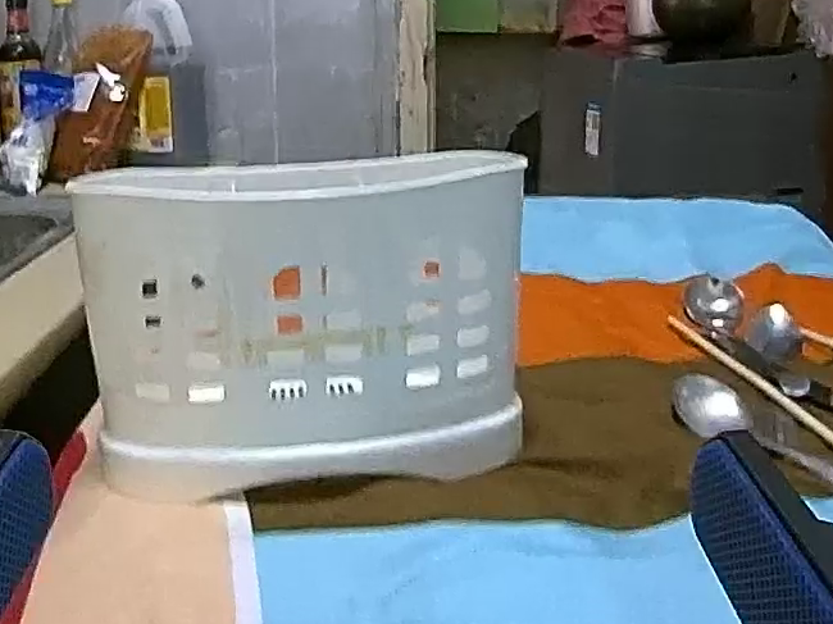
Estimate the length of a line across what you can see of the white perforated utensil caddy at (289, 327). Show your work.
Actual span: about 17.5 cm
Endpoints: (92, 339), (515, 315)
Span in the image = sqrt((515 - 92)^2 + (339 - 315)^2) = 424 px
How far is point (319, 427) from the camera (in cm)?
30.5
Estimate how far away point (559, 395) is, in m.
0.387
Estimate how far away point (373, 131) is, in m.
1.042
